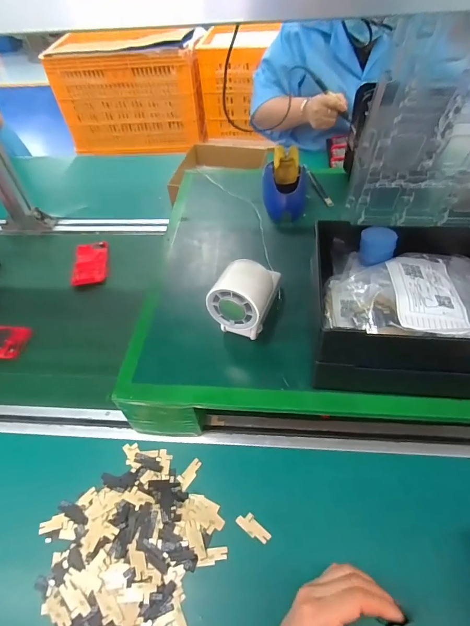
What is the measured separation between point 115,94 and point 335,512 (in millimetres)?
1760

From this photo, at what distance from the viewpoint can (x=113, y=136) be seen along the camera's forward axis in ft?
5.582

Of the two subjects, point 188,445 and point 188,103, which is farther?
point 188,103

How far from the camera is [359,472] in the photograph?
17.27 inches

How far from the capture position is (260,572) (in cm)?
39.0

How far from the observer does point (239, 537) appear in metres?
0.409

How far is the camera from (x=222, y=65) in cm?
151.9

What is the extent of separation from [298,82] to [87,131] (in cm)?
113.1

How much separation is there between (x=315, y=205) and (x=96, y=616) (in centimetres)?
62.1

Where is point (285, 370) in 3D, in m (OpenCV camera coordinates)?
(0.058, 0.067, 0.422)

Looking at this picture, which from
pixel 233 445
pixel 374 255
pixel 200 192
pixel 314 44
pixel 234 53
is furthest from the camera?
pixel 234 53

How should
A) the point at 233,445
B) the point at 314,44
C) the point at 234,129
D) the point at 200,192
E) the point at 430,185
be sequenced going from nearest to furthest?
the point at 430,185, the point at 233,445, the point at 200,192, the point at 314,44, the point at 234,129

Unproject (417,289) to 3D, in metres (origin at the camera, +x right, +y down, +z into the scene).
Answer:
(0.183, -0.024, 0.364)

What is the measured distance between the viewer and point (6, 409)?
529mm

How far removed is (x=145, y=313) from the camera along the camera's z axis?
0.486 m

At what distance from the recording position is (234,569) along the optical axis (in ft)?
1.287

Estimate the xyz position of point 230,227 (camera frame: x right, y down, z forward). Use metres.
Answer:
(-0.008, -0.142, 0.602)

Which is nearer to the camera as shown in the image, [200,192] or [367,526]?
[367,526]

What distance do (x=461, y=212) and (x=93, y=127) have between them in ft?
5.633

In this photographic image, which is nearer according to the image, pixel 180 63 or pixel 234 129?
pixel 180 63

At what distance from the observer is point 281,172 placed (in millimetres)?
612

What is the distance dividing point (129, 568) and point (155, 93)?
5.645ft

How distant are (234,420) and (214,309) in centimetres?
17.6
